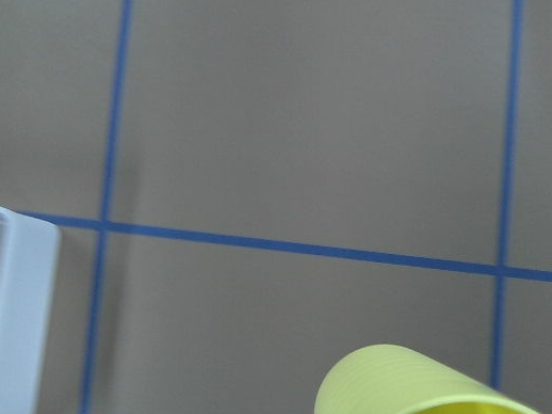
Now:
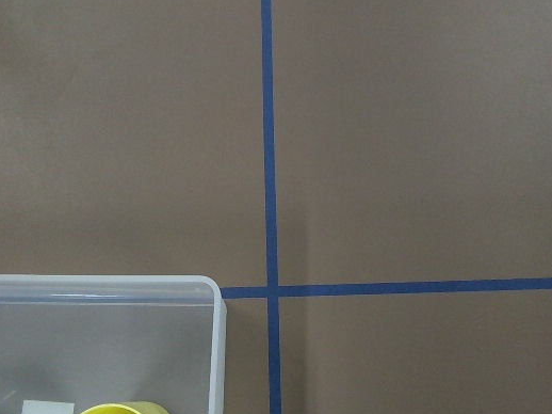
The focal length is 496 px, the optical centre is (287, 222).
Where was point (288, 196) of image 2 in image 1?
[129, 142]
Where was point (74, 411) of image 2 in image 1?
out of view
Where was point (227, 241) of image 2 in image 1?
[70, 176]
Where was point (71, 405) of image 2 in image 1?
out of view
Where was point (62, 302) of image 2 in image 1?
out of view
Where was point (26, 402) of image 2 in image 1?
out of view
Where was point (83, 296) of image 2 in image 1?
out of view
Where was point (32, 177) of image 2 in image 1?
out of view
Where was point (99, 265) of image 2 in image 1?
out of view
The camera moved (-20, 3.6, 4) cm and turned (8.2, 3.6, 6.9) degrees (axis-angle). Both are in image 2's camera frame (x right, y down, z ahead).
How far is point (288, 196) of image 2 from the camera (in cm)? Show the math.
Same point in image 1: (129, 142)
Lens distortion: small
With the camera's turn undone = (129, 142) rotated by (-8.2, -3.6, -6.9) degrees = (91, 234)
Shift in x = 91 - 288 = -197 px
Pixels from centre = 91 - 287 = -196 px
Depth = (focal length * move right - pixels from centre * move ahead) / shift = (496 * (-20) - (-196) * 4) / (-197) = (-9920 - (-784)) / (-197) = -9136 / (-197) = 46.4 cm
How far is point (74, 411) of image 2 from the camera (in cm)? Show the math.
Same point in image 1: out of view, so can't triangulate
Estimated depth ≈ 42.9 cm
